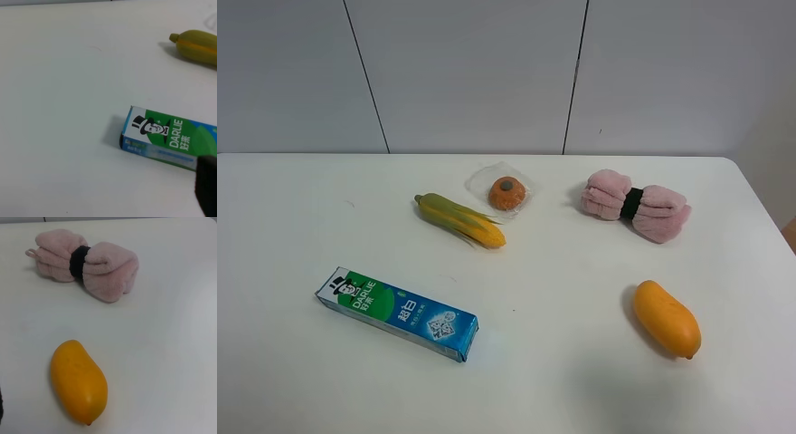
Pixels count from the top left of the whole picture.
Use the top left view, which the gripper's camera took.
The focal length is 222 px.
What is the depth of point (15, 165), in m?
0.337
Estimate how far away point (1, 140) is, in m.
0.365
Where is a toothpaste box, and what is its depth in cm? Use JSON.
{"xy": [170, 137], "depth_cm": 30.6}
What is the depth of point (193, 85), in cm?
42.2
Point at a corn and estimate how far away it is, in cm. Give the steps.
Position in the image: (200, 45)
Edge pixels: (195, 60), (203, 31)
Span in pixels = √((203 − 195)² + (60 − 31)²) = 30 px
Physical span ≈ 5.9 cm
Depth = focal length × physical span / span in pixels = 222 × 5.9 / 30 = 43.7 cm
